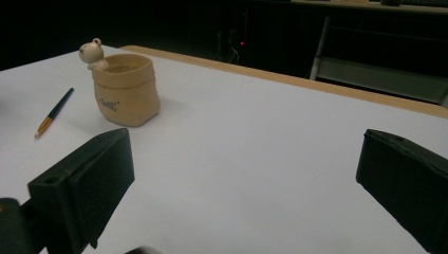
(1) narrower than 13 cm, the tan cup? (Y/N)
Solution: Y
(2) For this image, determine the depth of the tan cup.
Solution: About 28.0 cm
